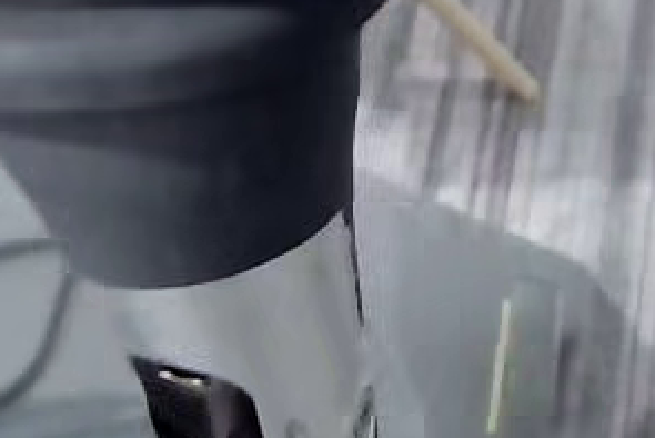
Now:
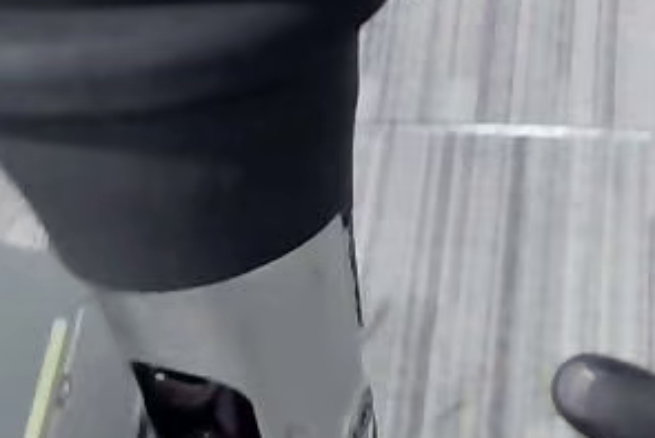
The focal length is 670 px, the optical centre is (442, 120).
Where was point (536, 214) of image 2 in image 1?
out of view
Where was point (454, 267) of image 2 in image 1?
out of view
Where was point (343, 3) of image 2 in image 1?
on the gripper
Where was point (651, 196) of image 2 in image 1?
out of view
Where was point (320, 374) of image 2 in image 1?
on the gripper
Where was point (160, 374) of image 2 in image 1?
on the gripper
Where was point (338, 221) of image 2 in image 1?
on the gripper
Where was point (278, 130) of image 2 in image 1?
on the gripper
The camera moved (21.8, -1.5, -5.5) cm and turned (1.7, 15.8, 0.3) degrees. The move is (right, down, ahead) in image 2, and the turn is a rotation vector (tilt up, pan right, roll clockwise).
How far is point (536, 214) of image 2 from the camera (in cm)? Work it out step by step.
In image 1: out of view, so can't triangulate
Depth by eye ≈ 63.4 cm
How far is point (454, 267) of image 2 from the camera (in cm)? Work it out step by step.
In image 1: out of view, so can't triangulate
Depth by eye ≈ 63.4 cm
